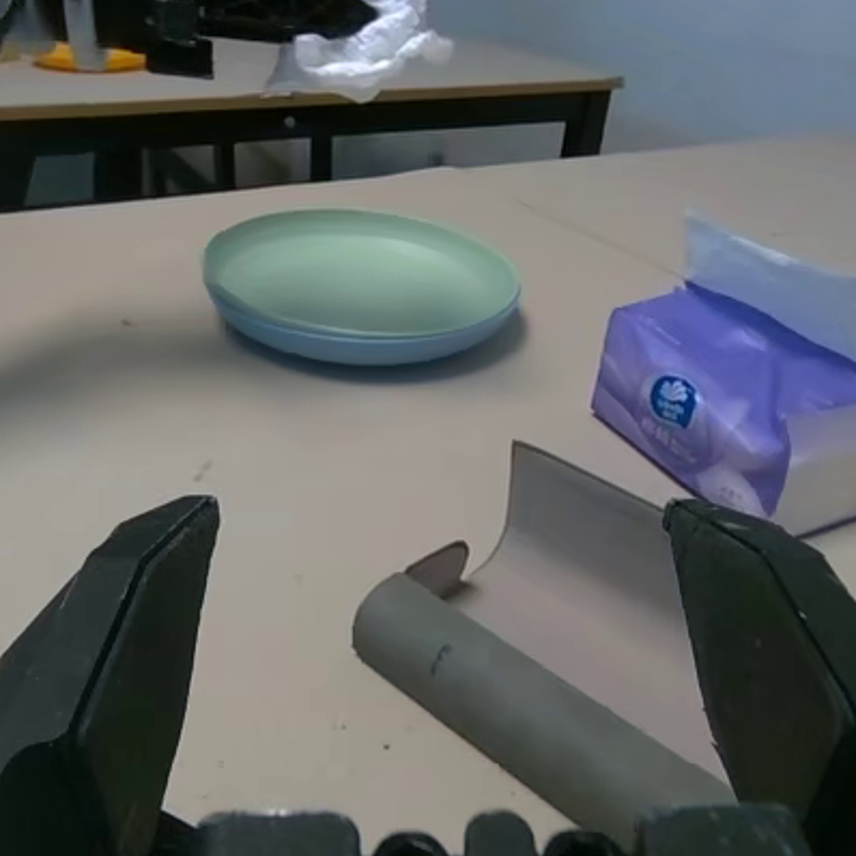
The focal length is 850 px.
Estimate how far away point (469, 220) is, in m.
0.71
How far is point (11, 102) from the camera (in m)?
1.03
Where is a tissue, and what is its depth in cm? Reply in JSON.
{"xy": [760, 383], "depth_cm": 35.0}
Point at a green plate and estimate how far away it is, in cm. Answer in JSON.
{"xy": [334, 272], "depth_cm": 54.9}
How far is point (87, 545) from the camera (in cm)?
32.3
